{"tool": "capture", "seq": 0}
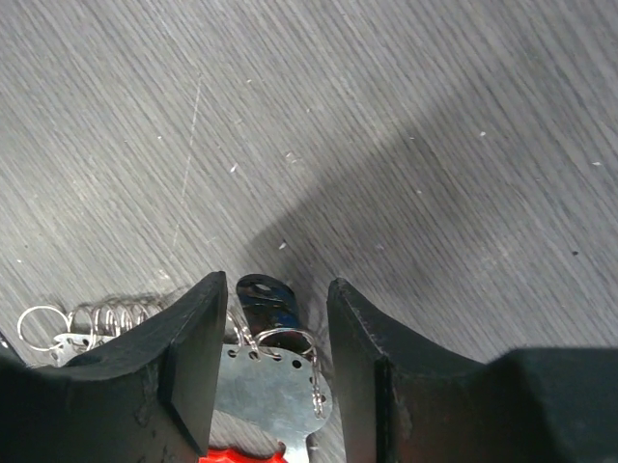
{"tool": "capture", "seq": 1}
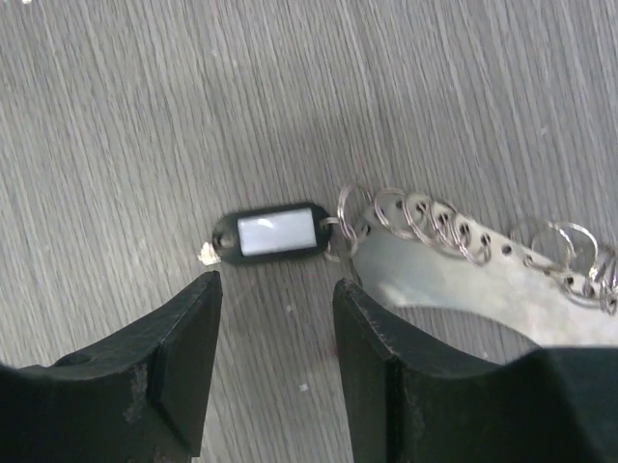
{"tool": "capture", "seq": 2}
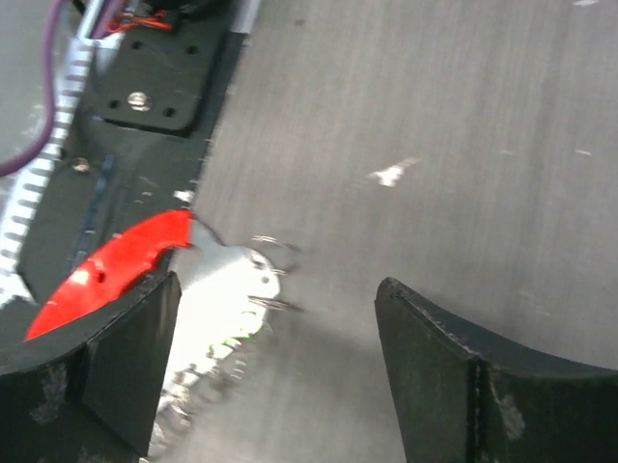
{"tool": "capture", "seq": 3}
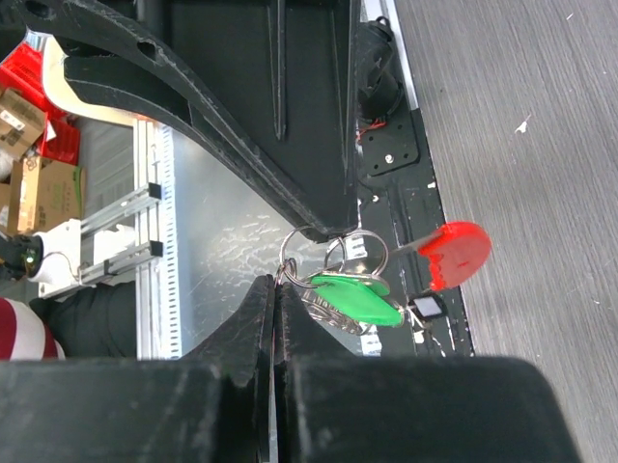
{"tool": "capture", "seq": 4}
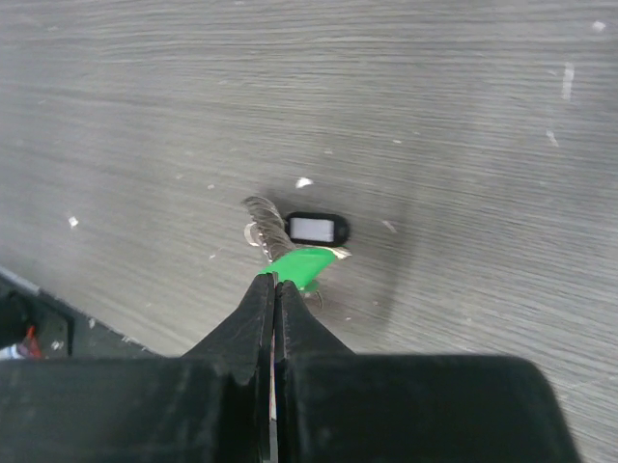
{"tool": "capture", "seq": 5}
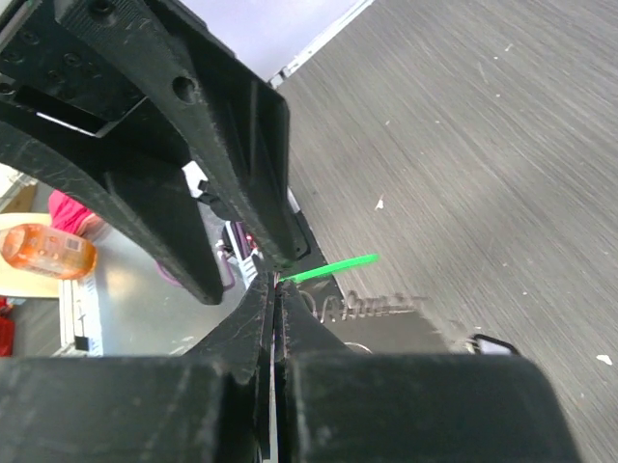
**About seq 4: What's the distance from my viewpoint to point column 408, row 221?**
Approximately 10.0 inches.

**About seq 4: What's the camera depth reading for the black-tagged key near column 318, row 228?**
Approximately 10.8 inches.

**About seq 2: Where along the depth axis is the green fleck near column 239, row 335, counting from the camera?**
Approximately 8.0 inches.

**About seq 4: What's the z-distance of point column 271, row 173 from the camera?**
Approximately 11.5 inches.

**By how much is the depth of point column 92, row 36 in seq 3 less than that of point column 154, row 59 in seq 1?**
1.6 inches.

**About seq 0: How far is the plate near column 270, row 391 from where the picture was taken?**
Approximately 6.9 inches.

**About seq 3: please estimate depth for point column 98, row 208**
Approximately 94.3 inches.

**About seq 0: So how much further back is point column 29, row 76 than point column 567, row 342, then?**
Approximately 0.9 inches.

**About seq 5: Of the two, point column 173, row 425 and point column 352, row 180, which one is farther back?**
Point column 352, row 180.

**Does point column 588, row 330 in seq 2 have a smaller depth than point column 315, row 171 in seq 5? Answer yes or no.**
Yes.

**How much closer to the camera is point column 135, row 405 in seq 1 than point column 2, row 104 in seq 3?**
89.5 inches.

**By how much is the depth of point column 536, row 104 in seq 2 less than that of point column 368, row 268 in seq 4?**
2.8 inches.

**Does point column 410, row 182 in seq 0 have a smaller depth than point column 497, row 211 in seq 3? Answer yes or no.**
Yes.

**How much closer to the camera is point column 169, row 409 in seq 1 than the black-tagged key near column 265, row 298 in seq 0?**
3.1 inches.

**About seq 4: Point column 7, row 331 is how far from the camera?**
Approximately 17.9 inches.

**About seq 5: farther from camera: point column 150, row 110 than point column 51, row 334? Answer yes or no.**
No.

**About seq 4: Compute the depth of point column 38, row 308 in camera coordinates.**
Approximately 18.5 inches.

